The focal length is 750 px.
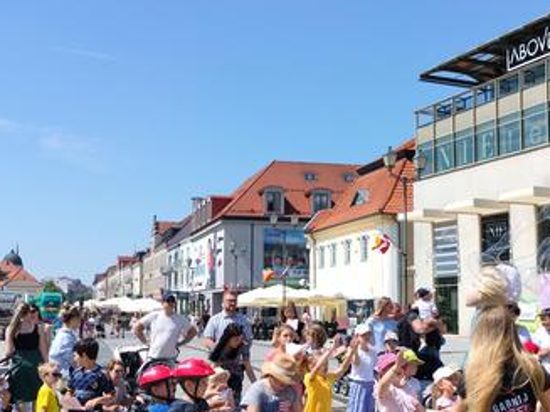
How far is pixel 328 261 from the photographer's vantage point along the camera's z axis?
169 ft

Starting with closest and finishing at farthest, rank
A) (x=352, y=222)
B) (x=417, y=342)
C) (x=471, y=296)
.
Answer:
(x=471, y=296) → (x=417, y=342) → (x=352, y=222)

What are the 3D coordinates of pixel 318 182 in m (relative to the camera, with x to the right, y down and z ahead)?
(3.93, -2.06, 66.27)

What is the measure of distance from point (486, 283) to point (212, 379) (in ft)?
11.3

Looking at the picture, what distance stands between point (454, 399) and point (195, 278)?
230 ft

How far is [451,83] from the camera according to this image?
39405mm

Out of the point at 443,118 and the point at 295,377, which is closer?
the point at 295,377

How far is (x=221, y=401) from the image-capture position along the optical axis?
6.14 m

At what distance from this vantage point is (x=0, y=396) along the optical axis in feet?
18.8

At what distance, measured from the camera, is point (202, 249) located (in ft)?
236

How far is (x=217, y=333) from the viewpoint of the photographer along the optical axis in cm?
989

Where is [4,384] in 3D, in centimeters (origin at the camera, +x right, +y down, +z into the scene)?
(-201, 134, 587)

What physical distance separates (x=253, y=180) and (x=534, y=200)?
133 feet

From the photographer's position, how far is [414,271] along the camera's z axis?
40.0m

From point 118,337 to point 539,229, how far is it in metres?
28.8

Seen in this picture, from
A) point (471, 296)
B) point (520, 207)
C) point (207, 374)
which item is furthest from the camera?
point (520, 207)

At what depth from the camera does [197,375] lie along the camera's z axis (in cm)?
591

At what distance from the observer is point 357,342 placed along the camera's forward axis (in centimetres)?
811

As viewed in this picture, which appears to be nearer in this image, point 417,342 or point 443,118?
point 417,342

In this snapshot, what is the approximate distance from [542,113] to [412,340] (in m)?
23.8

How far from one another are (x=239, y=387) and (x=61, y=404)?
2334 millimetres

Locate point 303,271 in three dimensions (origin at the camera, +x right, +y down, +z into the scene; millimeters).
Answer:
(2332, 5264, 59725)
